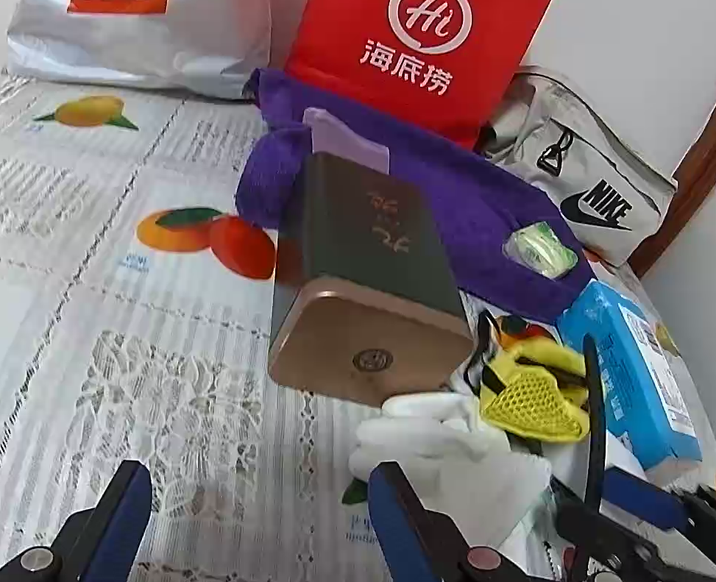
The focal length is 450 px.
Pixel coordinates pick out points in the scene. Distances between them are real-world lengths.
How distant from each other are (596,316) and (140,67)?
42.8cm

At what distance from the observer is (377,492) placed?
0.11 m

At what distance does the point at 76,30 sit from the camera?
0.28 metres

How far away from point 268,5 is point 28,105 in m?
0.24

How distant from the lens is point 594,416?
0.19m

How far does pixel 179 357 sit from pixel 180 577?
0.317 feet

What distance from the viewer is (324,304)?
0.566 ft

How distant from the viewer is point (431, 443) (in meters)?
0.19

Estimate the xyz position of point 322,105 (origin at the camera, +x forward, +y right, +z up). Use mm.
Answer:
(422, -27, 184)

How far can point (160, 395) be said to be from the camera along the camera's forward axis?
17.0cm

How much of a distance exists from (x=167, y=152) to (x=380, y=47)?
0.25 metres

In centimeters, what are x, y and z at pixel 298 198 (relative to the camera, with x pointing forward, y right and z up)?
(24.0, -3.1, 5.0)

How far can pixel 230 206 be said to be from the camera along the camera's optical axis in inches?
11.10

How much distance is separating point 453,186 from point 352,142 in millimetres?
127

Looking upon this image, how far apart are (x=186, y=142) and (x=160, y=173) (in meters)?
0.06

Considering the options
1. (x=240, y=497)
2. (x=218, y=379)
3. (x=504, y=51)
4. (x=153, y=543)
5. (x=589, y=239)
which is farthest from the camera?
(x=589, y=239)

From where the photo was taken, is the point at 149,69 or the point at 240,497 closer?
the point at 240,497

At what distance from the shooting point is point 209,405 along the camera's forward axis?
179 millimetres

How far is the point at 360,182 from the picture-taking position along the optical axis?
0.795 ft

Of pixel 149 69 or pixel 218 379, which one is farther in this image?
pixel 149 69

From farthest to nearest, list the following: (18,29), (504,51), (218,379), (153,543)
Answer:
(504,51), (18,29), (218,379), (153,543)

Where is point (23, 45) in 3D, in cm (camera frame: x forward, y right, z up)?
(29.4, -29.1, 25.2)
